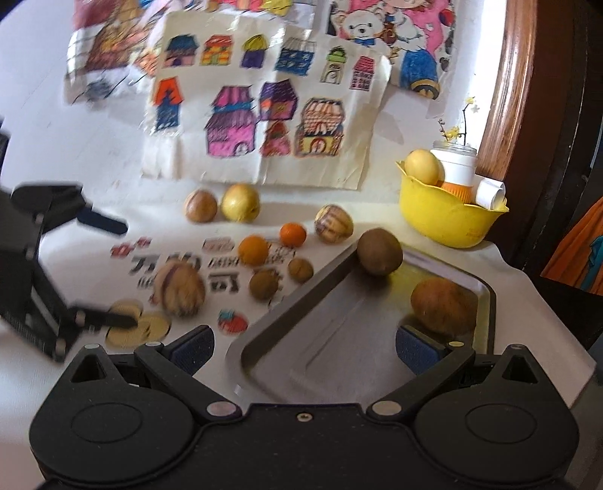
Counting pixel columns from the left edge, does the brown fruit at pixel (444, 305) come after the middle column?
Yes

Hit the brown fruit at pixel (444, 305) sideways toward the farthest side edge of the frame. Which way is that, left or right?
Left

